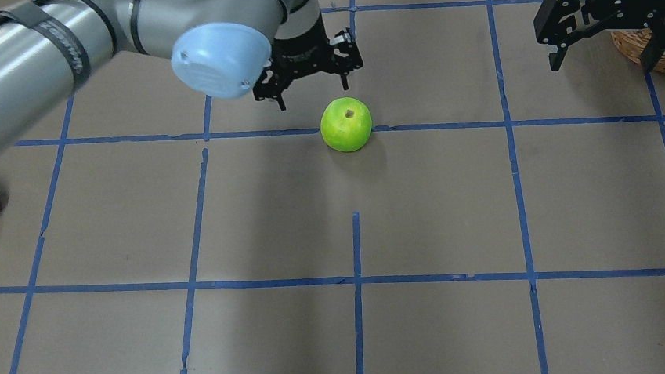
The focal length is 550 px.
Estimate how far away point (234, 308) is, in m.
0.78
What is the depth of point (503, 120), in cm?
87.3
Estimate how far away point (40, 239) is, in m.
0.84
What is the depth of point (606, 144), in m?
0.85
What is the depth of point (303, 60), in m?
0.65
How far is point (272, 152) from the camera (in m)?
0.87
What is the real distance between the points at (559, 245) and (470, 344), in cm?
19.4
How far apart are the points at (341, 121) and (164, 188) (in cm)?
30.1
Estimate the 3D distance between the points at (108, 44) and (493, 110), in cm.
60.6
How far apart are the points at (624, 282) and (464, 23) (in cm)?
48.0
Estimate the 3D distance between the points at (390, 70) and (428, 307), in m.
0.39
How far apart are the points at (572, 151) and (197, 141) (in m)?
0.59
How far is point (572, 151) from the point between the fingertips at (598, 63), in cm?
30.8
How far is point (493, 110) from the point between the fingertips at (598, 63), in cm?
31.5
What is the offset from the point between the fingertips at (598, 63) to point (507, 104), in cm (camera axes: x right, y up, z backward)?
0.1, -2.4, -31.7
